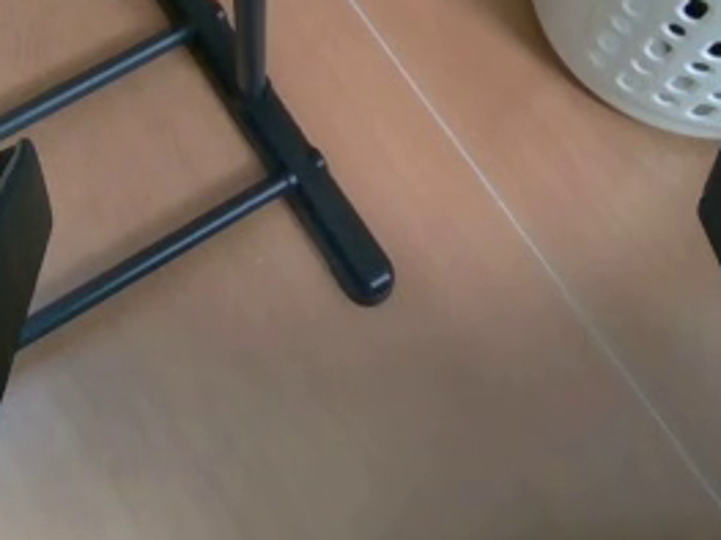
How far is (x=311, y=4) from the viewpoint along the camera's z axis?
83.2 centimetres

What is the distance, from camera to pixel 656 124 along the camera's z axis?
803 mm

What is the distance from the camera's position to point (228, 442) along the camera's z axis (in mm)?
722

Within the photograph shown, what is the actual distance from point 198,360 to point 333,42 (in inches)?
12.48

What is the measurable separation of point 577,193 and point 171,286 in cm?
36.6

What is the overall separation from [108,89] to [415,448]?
16.21 inches

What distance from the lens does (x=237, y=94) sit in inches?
30.46

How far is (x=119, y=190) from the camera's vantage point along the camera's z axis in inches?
30.18

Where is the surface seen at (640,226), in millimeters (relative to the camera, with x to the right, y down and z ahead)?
(246, -40, 809)

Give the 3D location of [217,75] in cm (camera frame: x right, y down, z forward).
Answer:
(-12.9, -17.5, 78.9)

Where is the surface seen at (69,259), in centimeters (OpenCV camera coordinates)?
(-24.5, -1.0, 74.5)

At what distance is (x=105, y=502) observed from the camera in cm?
70.0

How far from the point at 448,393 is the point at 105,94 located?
398 mm

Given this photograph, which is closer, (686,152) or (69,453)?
(69,453)

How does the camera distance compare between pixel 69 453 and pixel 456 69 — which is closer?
pixel 69 453

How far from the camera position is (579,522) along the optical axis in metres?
0.738

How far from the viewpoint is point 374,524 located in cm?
71.8

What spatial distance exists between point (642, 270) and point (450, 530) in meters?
0.279

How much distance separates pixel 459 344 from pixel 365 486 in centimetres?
14.0

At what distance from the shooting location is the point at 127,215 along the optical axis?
76.1cm
